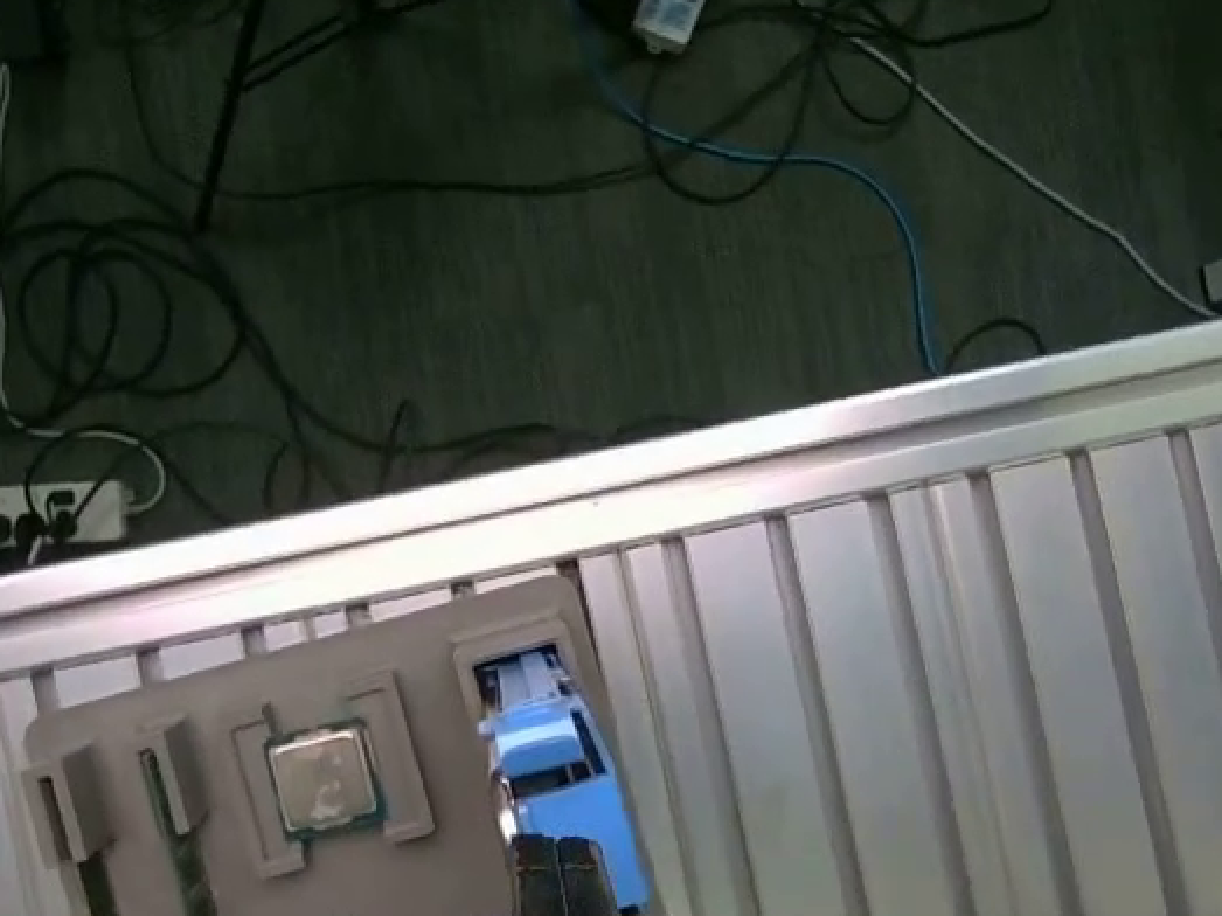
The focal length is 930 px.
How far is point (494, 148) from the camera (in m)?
1.195
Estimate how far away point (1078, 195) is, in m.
1.209
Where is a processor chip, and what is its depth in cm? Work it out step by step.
Location: (321, 765)
Opposite edges: (312, 729), (334, 827)
Size in the image = √((334 - 312)² + (827 - 729)²) = 100 px
Actual size ≈ 3.6 cm
Depth = focal length × actual size / size in the image = 930 × 3.6 / 100 = 33.5 cm
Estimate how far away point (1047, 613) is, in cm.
34.8
